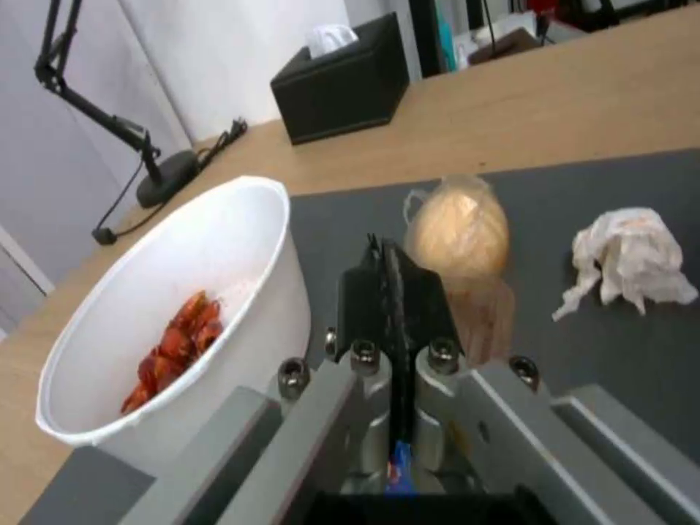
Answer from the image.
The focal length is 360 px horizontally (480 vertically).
[INFO] the point at (53, 126) distance from viewpoint: 1015 mm.
[INFO] the point at (169, 276) behind the point at (640, 409) (depth): 198 mm.
[INFO] the point at (579, 113) depth estimate: 393 mm.
[INFO] depth reading for the point at (557, 69): 473 mm.
[INFO] Euclidean the point at (640, 409)–the point at (53, 126): 1354 mm.
